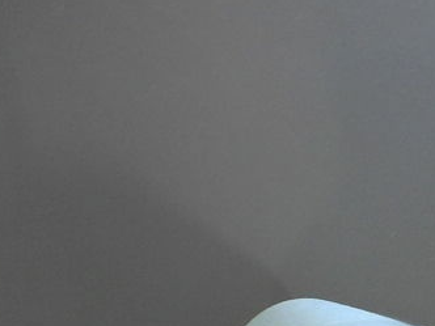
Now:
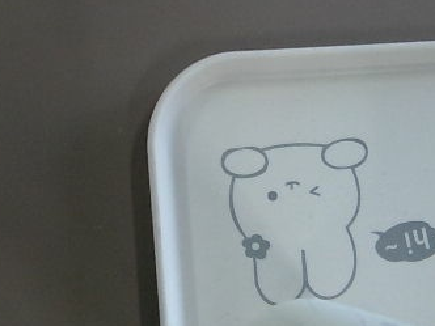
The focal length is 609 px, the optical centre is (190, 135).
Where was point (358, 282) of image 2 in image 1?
out of view
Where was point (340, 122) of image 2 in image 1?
out of view
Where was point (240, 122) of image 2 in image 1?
out of view
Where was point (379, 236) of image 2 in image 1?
out of view
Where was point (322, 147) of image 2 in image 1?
out of view
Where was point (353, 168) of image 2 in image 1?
out of view
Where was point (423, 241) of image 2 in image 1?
out of view
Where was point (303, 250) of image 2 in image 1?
out of view
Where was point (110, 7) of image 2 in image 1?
out of view
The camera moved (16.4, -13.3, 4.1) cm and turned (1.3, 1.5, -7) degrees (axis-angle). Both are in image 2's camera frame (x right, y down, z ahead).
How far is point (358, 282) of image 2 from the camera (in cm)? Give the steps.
Match in image 1: out of view, so can't triangulate
Depth by eye ≈ 24.3 cm
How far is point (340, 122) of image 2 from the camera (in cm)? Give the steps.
Match in image 1: out of view, so can't triangulate
Depth by eye ≈ 24.5 cm
